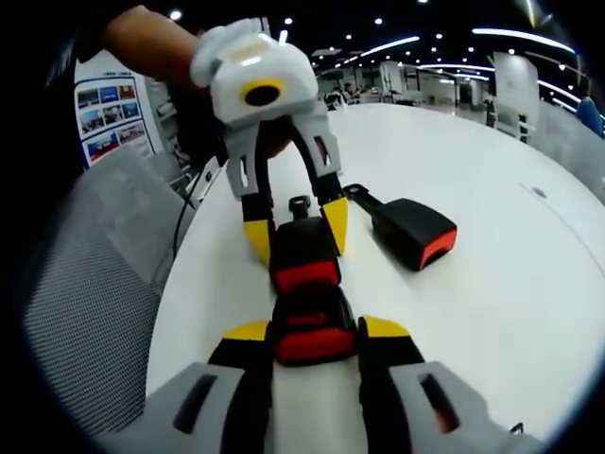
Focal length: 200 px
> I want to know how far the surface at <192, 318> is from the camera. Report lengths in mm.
About 144 mm.
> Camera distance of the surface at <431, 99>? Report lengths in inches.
Maybe 151.6 in.
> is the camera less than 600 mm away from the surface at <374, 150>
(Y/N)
Y
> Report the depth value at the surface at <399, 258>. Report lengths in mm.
158 mm or so.
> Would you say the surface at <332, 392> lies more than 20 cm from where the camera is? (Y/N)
N
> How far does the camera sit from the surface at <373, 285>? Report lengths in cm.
About 14.3 cm from the camera.
